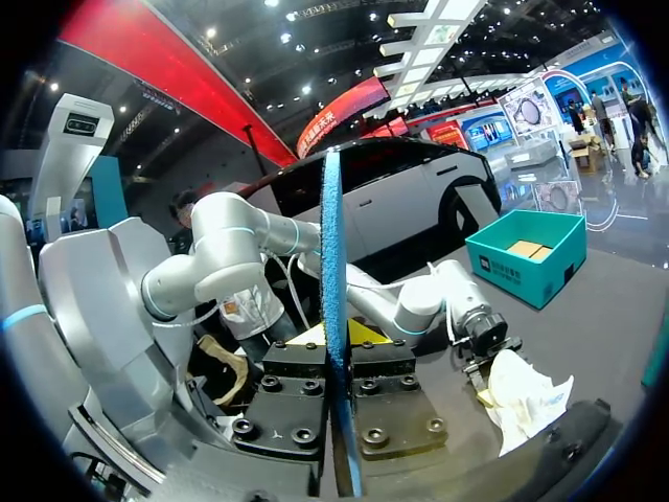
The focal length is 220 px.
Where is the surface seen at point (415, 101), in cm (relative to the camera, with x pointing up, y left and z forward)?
(427.1, -233.9, 556.6)

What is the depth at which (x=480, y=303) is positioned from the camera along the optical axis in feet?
1.254

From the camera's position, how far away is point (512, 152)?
445.0 centimetres

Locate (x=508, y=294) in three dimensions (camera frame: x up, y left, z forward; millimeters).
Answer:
(-161, -508, 510)

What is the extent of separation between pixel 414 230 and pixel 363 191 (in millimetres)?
820

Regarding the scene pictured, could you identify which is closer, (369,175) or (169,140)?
(369,175)

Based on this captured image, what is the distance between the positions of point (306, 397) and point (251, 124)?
6.313m

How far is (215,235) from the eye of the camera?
34.3 cm

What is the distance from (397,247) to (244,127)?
4952 mm

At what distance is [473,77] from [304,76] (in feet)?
18.102

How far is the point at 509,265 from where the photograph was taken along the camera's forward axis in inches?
18.83

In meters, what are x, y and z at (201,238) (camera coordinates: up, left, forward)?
(0.004, 0.245, 0.339)

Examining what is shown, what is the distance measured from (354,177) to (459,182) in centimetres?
142.4

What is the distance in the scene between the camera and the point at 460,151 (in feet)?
8.325

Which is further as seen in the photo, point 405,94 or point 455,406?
point 405,94

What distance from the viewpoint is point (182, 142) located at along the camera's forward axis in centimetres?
447.3

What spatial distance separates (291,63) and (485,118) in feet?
19.484

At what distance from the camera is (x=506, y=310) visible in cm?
46.2

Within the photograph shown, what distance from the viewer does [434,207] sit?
2.670 m

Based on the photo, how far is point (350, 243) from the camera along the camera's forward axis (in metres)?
2.742

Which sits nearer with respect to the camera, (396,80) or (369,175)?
(369,175)

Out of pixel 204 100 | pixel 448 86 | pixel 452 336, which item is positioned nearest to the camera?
pixel 452 336

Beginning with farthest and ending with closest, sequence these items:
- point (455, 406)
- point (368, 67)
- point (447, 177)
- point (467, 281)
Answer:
1. point (368, 67)
2. point (447, 177)
3. point (467, 281)
4. point (455, 406)
